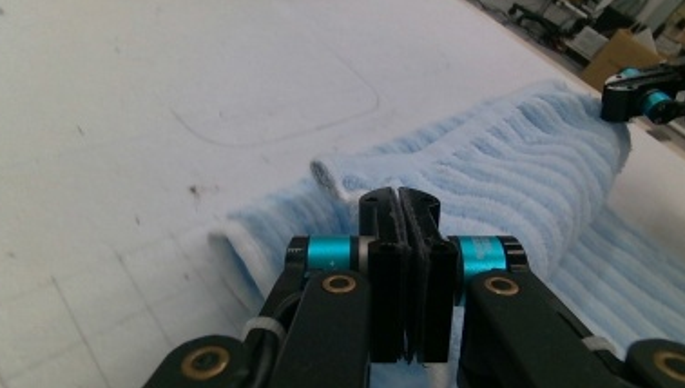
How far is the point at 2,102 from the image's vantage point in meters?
0.173

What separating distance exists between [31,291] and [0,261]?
0.049 ft

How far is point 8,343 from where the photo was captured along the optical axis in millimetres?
114

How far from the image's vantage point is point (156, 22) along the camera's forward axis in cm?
25.7

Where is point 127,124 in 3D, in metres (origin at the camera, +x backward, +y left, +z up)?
(-0.188, 0.101, 0.033)

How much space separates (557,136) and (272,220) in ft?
0.583

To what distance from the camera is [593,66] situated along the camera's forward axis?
259.5cm

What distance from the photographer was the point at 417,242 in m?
0.083

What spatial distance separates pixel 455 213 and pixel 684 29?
4456mm

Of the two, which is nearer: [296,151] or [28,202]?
[28,202]

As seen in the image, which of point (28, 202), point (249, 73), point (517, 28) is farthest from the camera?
point (517, 28)

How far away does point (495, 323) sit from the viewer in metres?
0.062

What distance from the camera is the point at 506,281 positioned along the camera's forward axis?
7.2cm

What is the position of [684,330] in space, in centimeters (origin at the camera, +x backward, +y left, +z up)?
(-21.9, -19.9, -8.0)

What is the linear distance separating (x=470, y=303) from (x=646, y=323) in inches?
8.25

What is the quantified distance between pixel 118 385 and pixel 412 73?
0.302 metres

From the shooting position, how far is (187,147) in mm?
190

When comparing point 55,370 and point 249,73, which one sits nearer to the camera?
point 55,370

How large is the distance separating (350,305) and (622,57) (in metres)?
3.140

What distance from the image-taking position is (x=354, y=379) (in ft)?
0.168

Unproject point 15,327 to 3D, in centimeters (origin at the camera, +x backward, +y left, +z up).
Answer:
(-11.7, 9.6, -3.9)

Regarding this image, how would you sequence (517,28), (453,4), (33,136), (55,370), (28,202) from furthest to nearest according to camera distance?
(517,28)
(453,4)
(33,136)
(28,202)
(55,370)
